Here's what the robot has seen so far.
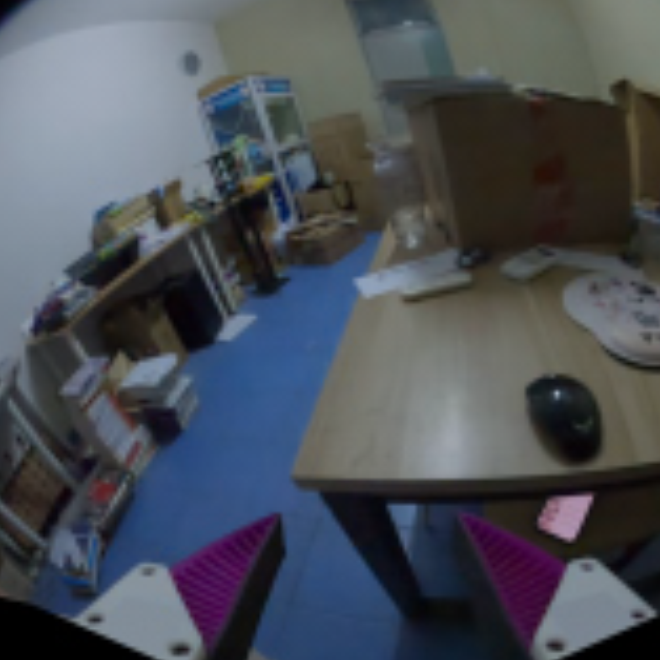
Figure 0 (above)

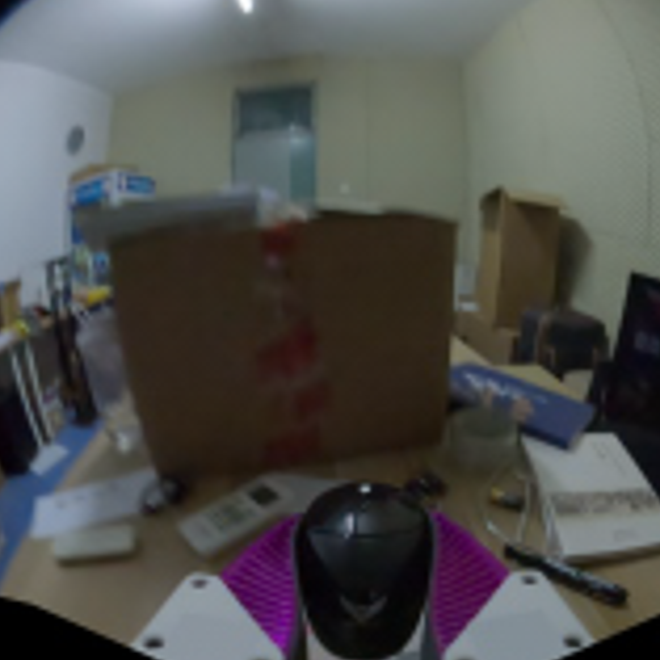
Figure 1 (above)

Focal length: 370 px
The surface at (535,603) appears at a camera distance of 69 millimeters.
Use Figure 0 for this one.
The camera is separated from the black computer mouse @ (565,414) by 270 millimeters.
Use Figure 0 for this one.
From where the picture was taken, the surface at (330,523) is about 1020 millimeters away.
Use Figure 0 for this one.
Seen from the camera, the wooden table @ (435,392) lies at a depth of 391 millimeters.
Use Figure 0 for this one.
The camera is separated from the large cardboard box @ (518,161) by 556 millimeters.
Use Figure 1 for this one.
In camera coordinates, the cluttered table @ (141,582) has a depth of 265 millimeters.
